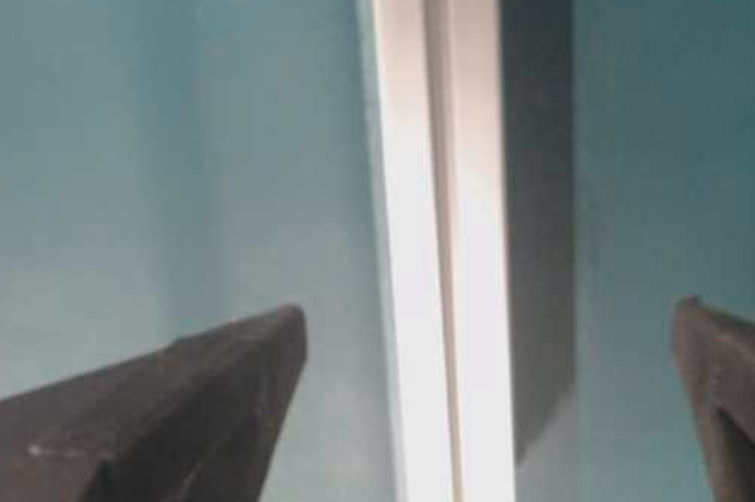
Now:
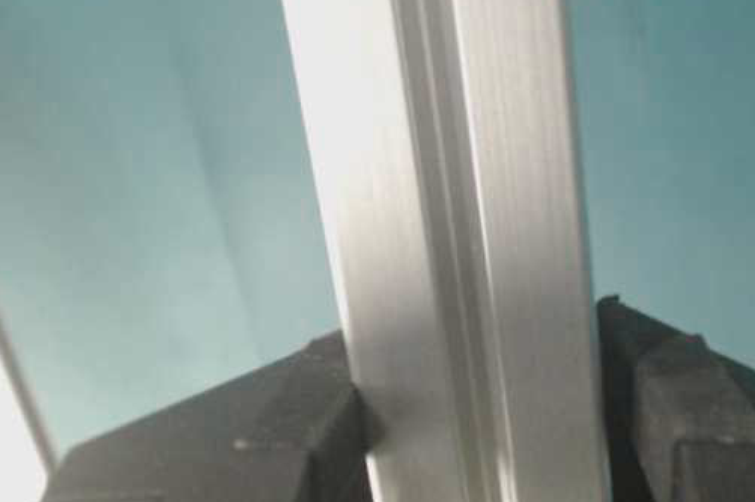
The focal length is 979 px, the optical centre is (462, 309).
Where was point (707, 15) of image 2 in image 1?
[699, 198]
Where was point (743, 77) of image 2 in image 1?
[736, 284]
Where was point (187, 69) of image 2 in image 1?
out of view
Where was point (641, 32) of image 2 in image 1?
[606, 207]
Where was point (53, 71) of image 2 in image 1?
out of view
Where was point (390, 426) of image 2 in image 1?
moved
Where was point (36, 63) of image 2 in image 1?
out of view
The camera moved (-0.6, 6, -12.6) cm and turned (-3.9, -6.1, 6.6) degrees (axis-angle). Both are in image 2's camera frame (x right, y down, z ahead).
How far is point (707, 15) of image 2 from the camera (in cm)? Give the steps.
Same point in image 1: (699, 198)
Lens distortion: small
Corrected for the turn = (699, 198) rotated by (3.9, 6.1, -6.6) degrees = (797, 91)
Parallax in x = 797 - 707 = 90 px
Pixels from centre = 797 - 462 = 335 px
Depth = (focal length * move right - pixels from centre * move ahead) / parallax = (979 * (-0.6) - 335 * (-12.6)) / 90 = (-587.4 - (-4221)) / 90 = 3633.6 / 90 = 40.4 cm
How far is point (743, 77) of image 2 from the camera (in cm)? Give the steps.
Same point in image 1: (736, 284)
Lens distortion: small
Corrected for the turn = (736, 284) rotated by (3.9, 6.1, -6.6) degrees = (845, 176)
Parallax in x = 845 - 743 = 102 px
Pixels from centre = 845 - 462 = 383 px
Depth = (focal length * move right - pixels from centre * move ahead) / parallax = (979 * (-0.6) - 383 * (-12.6)) / 102 = (-587.4 - (-4825.8)) / 102 = 4238.4 / 102 = 41.6 cm
